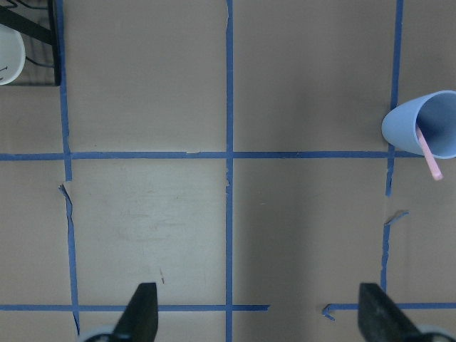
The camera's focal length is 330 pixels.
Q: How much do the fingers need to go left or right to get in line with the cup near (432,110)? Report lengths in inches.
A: right: 10.0
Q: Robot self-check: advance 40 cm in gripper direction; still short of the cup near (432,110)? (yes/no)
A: no
